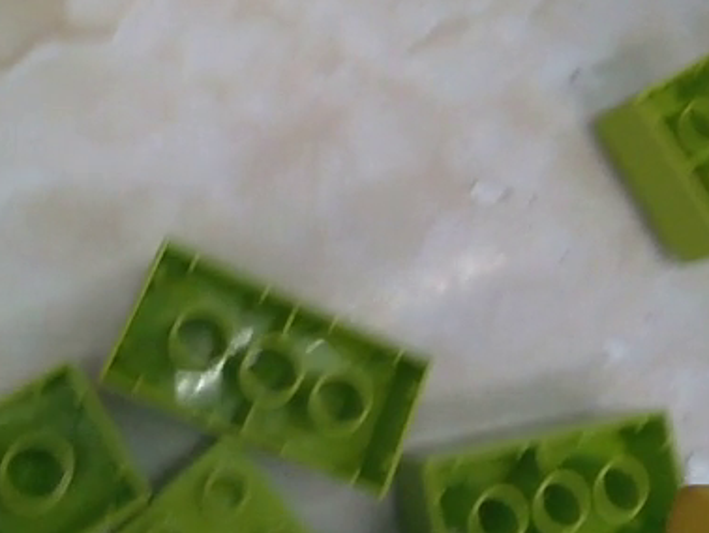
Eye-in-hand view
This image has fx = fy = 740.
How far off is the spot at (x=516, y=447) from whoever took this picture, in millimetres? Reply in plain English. Looking through the camera, the spot at (x=516, y=447) is about 168 mm away.
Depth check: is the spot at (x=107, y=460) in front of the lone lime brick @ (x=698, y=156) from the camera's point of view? yes
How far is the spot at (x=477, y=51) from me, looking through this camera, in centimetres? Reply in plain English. The distance between the lens and the spot at (x=477, y=51) is 20.9 cm.
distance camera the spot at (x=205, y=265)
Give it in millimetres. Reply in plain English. Relative to the camera, the spot at (x=205, y=265) sits at a depth of 151 mm.
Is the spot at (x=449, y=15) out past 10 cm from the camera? yes
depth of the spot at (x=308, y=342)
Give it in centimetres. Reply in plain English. The spot at (x=308, y=342) sits 15.8 cm from the camera.
